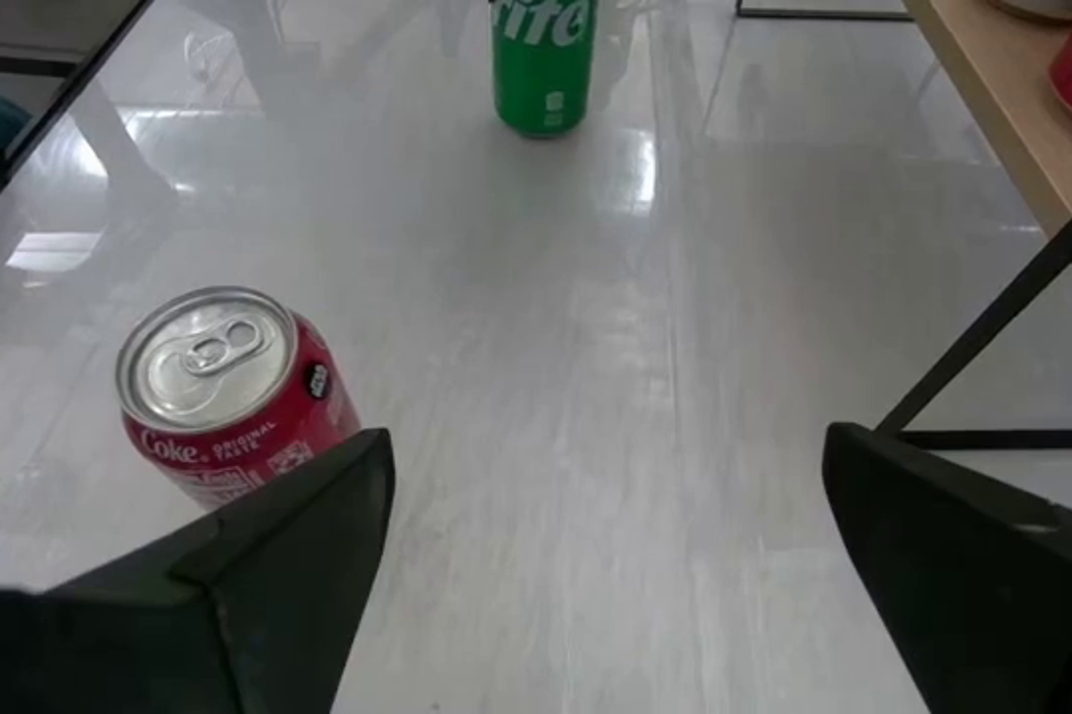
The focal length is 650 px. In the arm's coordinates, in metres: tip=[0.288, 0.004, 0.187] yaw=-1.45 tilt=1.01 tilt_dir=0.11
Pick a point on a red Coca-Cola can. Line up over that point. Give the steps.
Red Coca-Cola can: at (237, 405)
Where the gripper would land: (561, 690)
Gap right in the picture: about -0.102 m
Gap up in the picture: about 0.052 m
Picture right, in the arm's axes = (cos(yaw), sin(yaw)) = (cos(-1.45), sin(-1.45)) = (0.121, -0.993)
Picture up, in the arm's axes = (-sin(yaw), cos(yaw)) = (0.993, 0.121)
Move = gap right * picture right + gap up * picture up = -0.102 * (0.121, -0.993) + 0.052 * (0.993, 0.121) = (0.039, 0.108) m
New position = tip + move = (0.288, 0.004) + (0.039, 0.108) = (0.327, 0.112) m
Length of the move = sqrt(0.039^2 + 0.108^2) = 0.115 m
Lined up before the move (within 0.02 m)? 0.115 >= 0.02, so no
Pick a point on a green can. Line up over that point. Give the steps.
Green can: at (548, 32)
Where the gripper would land: (561, 690)
Gap right in the picture: about -0.011 m
Gap up in the picture: about 0.341 m
Picture right, in the arm's axes = (cos(yaw), sin(yaw)) = (cos(-1.45), sin(-1.45)) = (0.121, -0.993)
Picture up, in the arm's axes = (-sin(yaw), cos(yaw)) = (0.993, 0.121)
Move = gap right * picture right + gap up * picture up = -0.011 * (0.121, -0.993) + 0.341 * (0.993, 0.121) = (0.337, 0.052) m
New position = tip + move = (0.288, 0.004) + (0.337, 0.052) = (0.625, 0.056) m
Length of the move = sqrt(0.337^2 + 0.052^2) = 0.341 m
Lined up before the move (within 0.02 m)? 0.341 >= 0.02, so no
